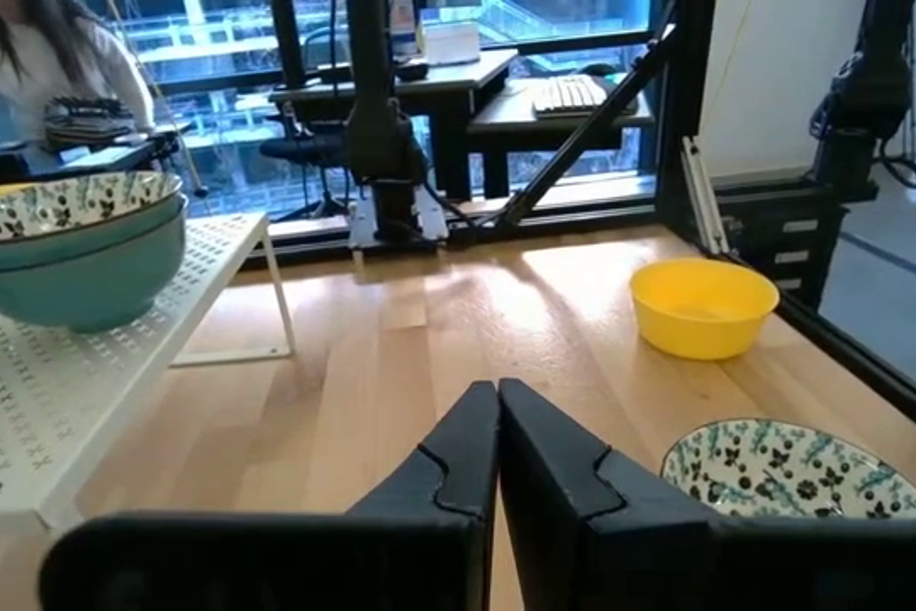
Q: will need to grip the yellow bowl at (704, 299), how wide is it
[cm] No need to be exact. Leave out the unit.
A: 11
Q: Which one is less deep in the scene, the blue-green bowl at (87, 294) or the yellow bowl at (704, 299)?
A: blue-green bowl
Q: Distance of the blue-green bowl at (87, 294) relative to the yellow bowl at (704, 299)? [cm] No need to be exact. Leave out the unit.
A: 49
